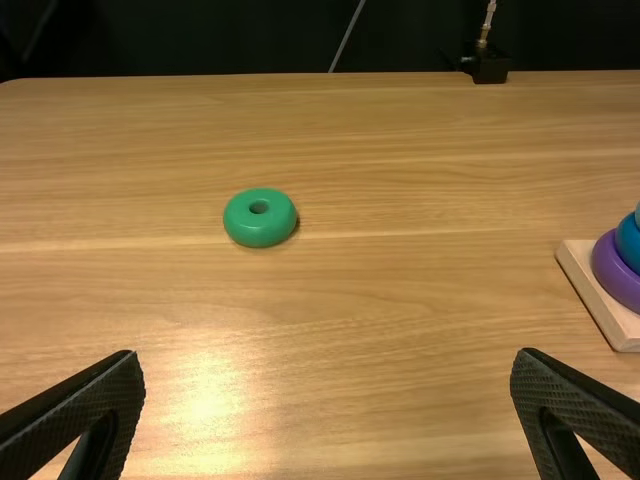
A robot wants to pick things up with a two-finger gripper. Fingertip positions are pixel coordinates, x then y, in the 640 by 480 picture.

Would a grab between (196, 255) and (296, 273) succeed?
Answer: No

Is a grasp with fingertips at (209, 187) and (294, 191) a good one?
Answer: No

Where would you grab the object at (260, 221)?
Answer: [[211, 229], [309, 217]]

